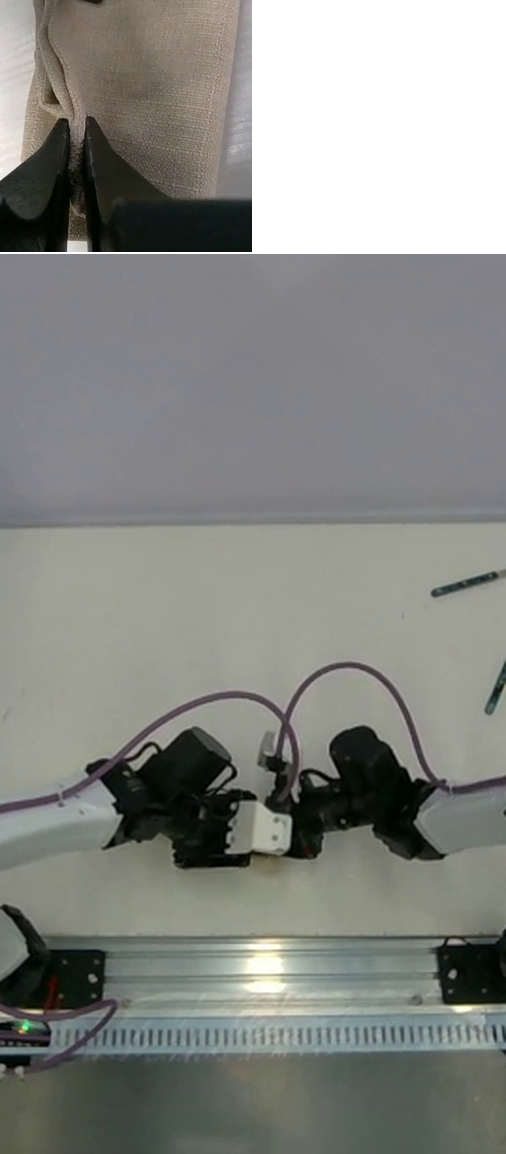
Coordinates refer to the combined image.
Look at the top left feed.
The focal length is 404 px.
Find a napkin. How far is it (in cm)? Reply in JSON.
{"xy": [163, 18], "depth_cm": 15.6}
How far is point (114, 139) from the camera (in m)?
0.15
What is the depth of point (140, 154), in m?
0.15
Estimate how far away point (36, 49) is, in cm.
17.0
